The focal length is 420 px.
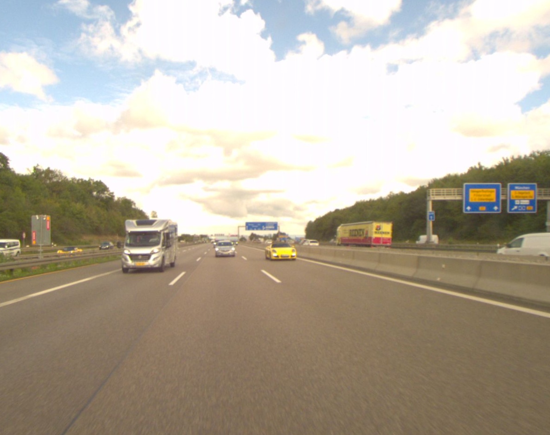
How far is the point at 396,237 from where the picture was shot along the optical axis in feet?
179

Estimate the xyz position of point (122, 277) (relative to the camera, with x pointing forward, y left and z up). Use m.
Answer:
(18.67, 7.19, -2.77)

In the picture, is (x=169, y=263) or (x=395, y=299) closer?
(x=395, y=299)

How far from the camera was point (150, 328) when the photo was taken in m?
7.75

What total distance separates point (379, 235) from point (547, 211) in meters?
33.5

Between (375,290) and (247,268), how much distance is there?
10.8 m

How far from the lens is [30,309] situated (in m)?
9.82

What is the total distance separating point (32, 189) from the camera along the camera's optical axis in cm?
7187

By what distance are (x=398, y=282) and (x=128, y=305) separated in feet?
30.9

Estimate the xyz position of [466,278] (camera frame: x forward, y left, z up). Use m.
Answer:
(12.45, -5.09, -1.72)

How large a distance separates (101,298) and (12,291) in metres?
4.45

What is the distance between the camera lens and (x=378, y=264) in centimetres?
1887

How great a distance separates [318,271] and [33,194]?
67.4 metres

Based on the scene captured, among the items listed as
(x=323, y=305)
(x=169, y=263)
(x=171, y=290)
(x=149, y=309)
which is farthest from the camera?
(x=169, y=263)

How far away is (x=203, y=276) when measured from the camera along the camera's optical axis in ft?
60.9

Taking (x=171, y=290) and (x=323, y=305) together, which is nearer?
(x=323, y=305)

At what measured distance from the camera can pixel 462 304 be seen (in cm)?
1060

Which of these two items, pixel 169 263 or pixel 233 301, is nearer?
pixel 233 301

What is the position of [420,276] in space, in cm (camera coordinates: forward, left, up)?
(1490, -468, -202)

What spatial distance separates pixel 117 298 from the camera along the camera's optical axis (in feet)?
39.1

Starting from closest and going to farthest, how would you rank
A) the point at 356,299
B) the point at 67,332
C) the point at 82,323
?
the point at 67,332, the point at 82,323, the point at 356,299

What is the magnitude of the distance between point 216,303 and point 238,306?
2.69 feet

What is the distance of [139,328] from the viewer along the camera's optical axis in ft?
25.3
